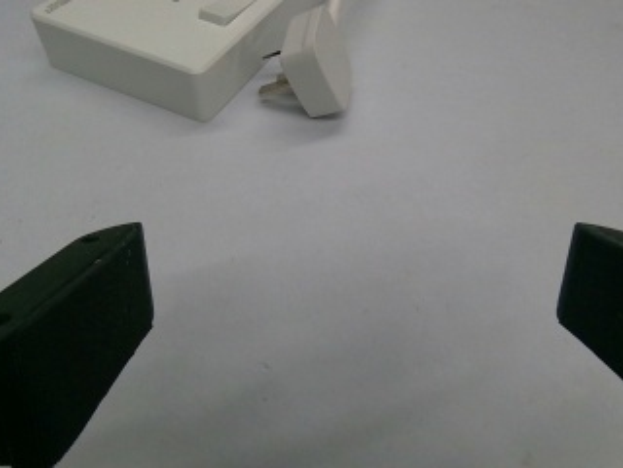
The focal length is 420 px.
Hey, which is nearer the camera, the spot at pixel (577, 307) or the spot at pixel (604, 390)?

The spot at pixel (577, 307)

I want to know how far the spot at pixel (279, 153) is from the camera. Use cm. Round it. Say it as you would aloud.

Eighteen centimetres

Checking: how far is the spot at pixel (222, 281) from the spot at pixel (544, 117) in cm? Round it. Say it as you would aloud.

Seventeen centimetres

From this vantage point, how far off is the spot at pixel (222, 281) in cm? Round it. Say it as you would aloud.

Fourteen centimetres

